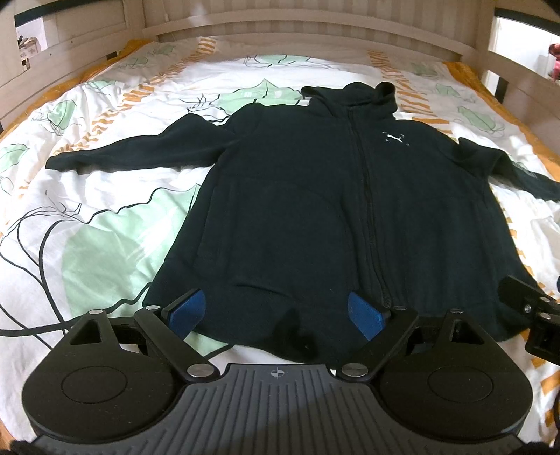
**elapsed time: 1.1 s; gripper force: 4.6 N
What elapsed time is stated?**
1.1 s

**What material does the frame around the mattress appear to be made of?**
Light-coloured wood

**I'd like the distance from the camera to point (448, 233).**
Approx. 11.0 inches

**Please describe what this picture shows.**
A black zip-up garment with a small white logo lies spread out on a bed with a leaf-patterned cover, while dark gripper parts with blue pads and black cables appear in the foreground.

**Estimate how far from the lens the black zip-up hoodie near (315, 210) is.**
Approx. 12.1 inches

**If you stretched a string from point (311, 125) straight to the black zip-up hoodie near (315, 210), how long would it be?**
Approx. 8.8 inches

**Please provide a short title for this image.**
Robotic Gripper Facing a Garment on a Bed

